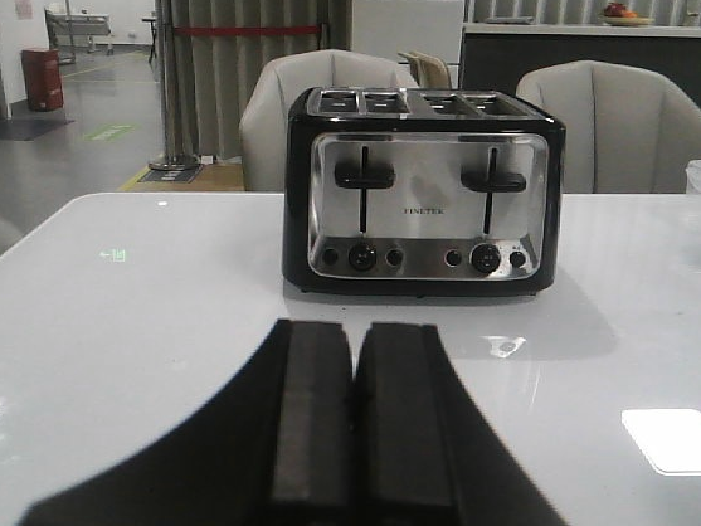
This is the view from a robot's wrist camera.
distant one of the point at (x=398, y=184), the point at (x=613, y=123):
point at (x=613, y=123)
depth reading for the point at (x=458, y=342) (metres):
0.53
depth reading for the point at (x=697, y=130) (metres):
1.37
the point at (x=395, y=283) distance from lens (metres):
0.58
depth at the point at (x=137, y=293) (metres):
0.61
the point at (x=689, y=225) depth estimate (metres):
0.83
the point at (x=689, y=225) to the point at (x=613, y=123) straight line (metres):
0.69
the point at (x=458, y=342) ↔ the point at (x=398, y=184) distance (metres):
0.15
